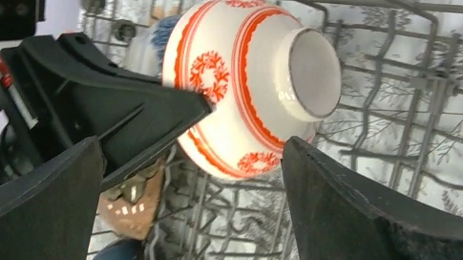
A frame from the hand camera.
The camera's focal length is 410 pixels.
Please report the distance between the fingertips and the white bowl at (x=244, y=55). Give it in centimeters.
About 7.2 centimeters
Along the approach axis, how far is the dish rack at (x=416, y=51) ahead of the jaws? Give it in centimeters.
About 12.4 centimeters
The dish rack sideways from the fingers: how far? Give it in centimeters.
Right by 15.6 centimeters
